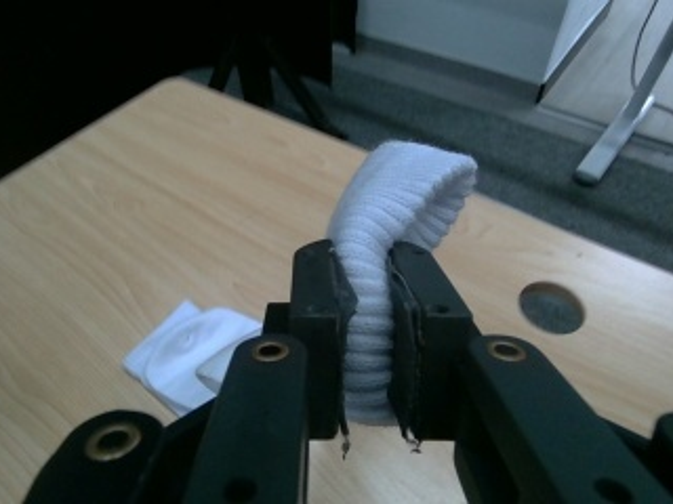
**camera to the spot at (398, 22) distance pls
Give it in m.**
1.697 meters

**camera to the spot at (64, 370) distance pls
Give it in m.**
0.351 meters

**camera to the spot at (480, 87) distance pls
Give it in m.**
1.723 meters

